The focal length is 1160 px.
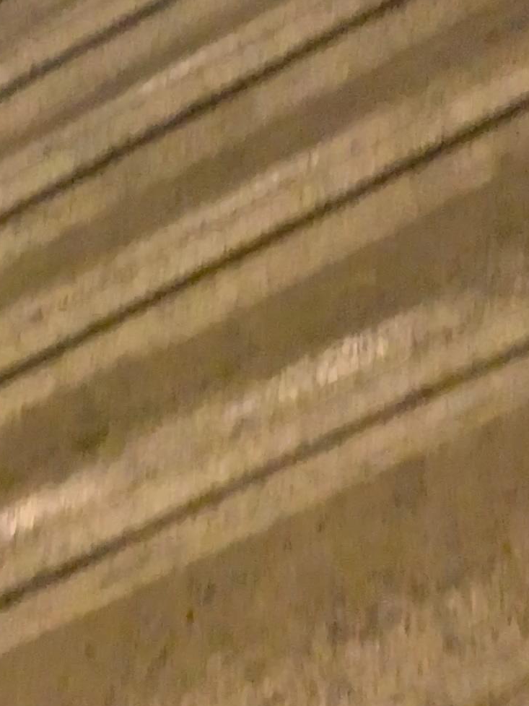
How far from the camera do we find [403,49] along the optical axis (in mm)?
1755

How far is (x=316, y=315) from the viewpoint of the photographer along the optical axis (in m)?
1.54

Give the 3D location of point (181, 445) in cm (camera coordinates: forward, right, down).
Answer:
(144, -10, 11)

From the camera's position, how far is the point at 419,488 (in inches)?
53.6

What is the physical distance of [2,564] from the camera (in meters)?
1.51

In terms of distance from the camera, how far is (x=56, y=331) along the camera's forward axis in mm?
1727

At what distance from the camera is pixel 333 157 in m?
1.71

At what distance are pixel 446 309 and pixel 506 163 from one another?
31 centimetres

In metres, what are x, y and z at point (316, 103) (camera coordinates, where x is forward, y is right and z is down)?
(1.77, 0.08, -0.38)

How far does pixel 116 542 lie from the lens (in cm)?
154

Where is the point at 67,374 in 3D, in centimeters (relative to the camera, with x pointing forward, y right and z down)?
(172, -30, 3)

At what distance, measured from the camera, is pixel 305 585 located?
1.30 metres

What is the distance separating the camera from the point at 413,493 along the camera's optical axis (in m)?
1.36
